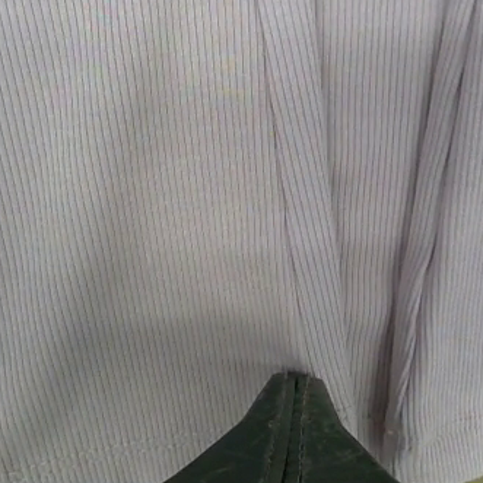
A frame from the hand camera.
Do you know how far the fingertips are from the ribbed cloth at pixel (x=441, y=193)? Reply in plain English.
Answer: The gap is 6.1cm.
